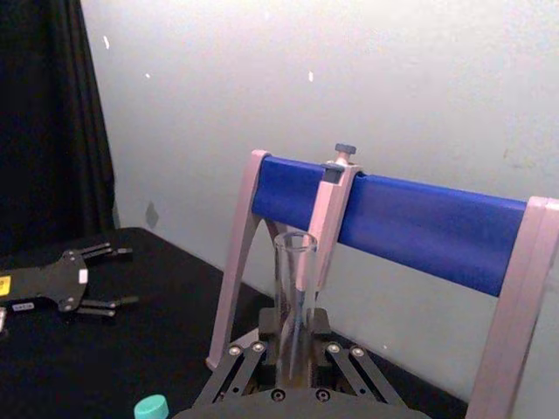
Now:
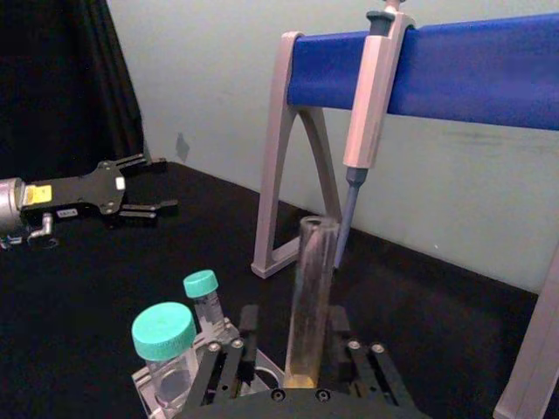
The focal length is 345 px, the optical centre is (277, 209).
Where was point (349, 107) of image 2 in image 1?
[306, 229]
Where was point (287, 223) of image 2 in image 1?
[247, 311]
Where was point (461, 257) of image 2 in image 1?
[407, 361]
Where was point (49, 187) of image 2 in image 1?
[8, 278]
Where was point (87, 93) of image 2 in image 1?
[62, 154]
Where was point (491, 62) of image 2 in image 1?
[421, 219]
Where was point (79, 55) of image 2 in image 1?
[60, 118]
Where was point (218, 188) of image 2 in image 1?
[183, 263]
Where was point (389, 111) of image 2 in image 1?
[339, 240]
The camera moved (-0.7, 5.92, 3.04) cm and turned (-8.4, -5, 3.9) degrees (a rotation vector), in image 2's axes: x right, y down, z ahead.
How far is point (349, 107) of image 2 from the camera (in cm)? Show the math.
Same point in image 1: (306, 229)
Lens distortion: small
With the camera's turn undone = (306, 229) rotated by (8.4, 5, -3.9) degrees = (336, 175)
Shift in y = 175 − 107 = 68 px
Pixels from centre = 175 − 209 = -34 px
Depth = (focal length × move down − pixels from centre × move ahead) / shift = (345 × 5.92 − (-34) × 3.04) / 68 = (2042.4 − (-103.36)) / 68 = 2145.76 / 68 = 31.6 cm
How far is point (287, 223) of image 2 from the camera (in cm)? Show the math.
Same point in image 1: (247, 311)
Lens distortion: small
With the camera's turn undone = (247, 311) rotated by (8.4, 5, -3.9) degrees = (283, 258)
Shift in y = 258 − 223 = 35 px
Pixels from centre = 258 − 209 = 49 px
Depth = (focal length × move down − pixels from centre × move ahead) / shift = (345 × 5.92 − 49 × 3.04) / 35 = (2042.4 − 148.96) / 35 = 1893.44 / 35 = 54.1 cm
